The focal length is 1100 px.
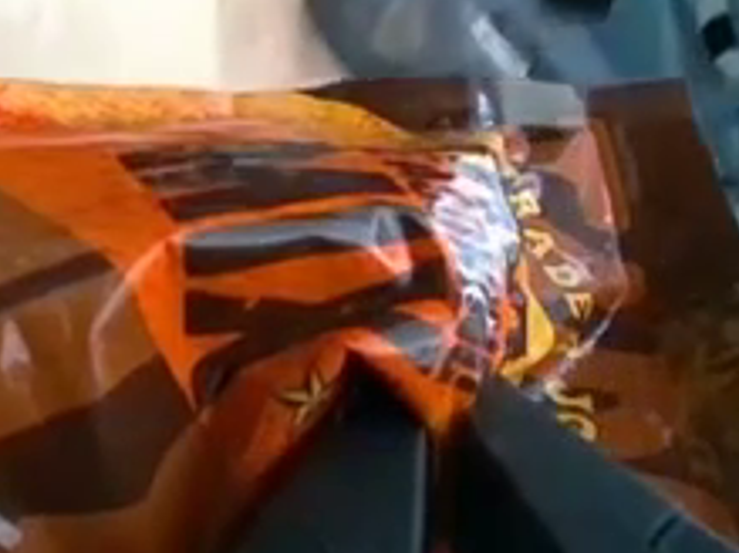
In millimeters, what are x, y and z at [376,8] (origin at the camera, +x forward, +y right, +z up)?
(398, 2, 98)

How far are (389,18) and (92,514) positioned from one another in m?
0.34

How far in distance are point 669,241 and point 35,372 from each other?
0.278ft

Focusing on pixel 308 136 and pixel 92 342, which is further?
pixel 308 136

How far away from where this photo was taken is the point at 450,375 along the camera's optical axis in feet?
0.32

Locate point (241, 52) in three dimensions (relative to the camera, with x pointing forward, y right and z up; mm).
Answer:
(350, -41, 72)

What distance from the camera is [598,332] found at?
0.13 meters

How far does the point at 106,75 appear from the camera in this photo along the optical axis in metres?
0.29

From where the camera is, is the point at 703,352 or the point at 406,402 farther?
the point at 703,352

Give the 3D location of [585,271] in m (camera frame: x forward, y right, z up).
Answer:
(0.136, 0.026, 0.001)

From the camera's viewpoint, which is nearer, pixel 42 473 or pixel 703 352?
pixel 42 473

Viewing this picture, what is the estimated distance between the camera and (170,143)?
10.7 cm

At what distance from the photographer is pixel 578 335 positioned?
133 mm

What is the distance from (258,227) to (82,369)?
0.069 feet

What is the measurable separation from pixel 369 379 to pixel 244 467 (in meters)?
0.01

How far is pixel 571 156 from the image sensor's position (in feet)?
0.47

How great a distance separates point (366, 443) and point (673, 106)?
81 mm

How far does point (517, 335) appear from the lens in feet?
0.40

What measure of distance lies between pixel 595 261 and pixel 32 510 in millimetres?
78

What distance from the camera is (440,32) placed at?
1.329 feet

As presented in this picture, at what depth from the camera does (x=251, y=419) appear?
3.69 inches

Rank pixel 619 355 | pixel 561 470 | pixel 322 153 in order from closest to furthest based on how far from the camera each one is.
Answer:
pixel 561 470, pixel 322 153, pixel 619 355

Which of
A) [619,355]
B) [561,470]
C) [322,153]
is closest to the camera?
[561,470]
